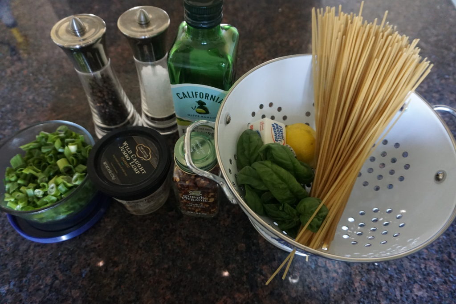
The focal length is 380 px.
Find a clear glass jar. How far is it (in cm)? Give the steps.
Position in the image: (193, 184)
Opposite edges: (195, 131), (197, 215)
Apparent size = sqrt((197 - 195)**2 + (215 - 131)**2) = 84 px
Real size ~ 8.4 cm
Depth = focal length * real size / apparent size = 380 * 8.4 / 84 = 38.0 cm
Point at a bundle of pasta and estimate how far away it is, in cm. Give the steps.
Position in the image: (355, 101)
Opposite edges: (320, 247), (362, 5)
Apparent size = sqrt((362 - 320)**2 + (247 - 5)**2) = 246 px
Real size ~ 24.2 cm
Depth = focal length * real size / apparent size = 380 * 24.2 / 246 = 37.4 cm
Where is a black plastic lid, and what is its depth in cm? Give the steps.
Position in the image: (130, 163)
Opposite edges: (89, 175), (169, 151)
Apparent size = sqrt((169 - 89)**2 + (175 - 151)**2) = 84 px
Real size ~ 8.7 cm
Depth = focal length * real size / apparent size = 380 * 8.7 / 84 = 39.4 cm
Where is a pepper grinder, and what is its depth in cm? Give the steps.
Position in the image: (151, 64)
Opposite edges: (140, 6), (164, 133)
Apparent size = sqrt((164 - 140)**2 + (133 - 6)**2) = 129 px
Real size ~ 14.5 cm
Depth = focal length * real size / apparent size = 380 * 14.5 / 129 = 42.7 cm
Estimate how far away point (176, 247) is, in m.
0.411
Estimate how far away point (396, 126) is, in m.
0.413
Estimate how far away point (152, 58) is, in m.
0.426
